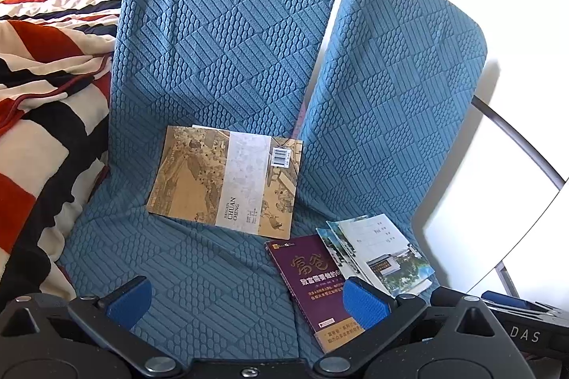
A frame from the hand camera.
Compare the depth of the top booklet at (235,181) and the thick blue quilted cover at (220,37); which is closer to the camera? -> thick blue quilted cover
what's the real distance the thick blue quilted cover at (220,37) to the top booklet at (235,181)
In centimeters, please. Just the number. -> 27.6
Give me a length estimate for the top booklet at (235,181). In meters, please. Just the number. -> 0.280
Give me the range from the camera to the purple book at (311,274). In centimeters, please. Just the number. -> 50.1
